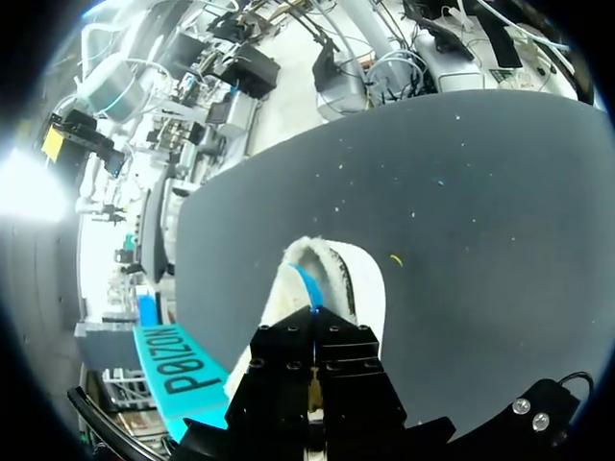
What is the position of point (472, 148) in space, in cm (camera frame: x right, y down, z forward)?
(12.8, -7.1, 11.5)

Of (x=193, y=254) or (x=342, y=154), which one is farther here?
(x=193, y=254)

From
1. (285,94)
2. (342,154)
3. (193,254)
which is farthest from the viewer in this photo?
(285,94)

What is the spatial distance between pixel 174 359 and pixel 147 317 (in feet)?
3.531

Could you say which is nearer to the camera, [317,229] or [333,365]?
[333,365]

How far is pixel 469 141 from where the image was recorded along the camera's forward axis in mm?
116

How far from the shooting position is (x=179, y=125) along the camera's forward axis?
267.0 cm

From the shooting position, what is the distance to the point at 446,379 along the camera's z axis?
105mm

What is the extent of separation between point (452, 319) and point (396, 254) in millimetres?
70

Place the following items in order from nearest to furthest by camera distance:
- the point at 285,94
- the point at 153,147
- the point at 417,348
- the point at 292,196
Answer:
the point at 417,348, the point at 292,196, the point at 285,94, the point at 153,147

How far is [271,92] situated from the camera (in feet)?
5.424

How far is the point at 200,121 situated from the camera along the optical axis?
1.578m

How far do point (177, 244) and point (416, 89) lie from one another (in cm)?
113.4

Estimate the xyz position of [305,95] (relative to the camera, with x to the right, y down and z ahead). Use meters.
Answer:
(-0.065, -1.120, 1.336)

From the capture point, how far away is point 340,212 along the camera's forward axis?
18.7cm

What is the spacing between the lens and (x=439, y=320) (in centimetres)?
12.2

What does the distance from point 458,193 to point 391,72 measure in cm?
91.5

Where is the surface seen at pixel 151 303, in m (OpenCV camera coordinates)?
(-1.064, 0.445, 0.965)

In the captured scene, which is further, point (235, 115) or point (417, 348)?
point (235, 115)

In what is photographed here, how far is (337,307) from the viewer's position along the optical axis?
0.376ft

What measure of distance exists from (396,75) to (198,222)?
97.8 centimetres

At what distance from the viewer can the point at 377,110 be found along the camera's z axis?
0.172 metres

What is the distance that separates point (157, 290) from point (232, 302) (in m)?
1.076
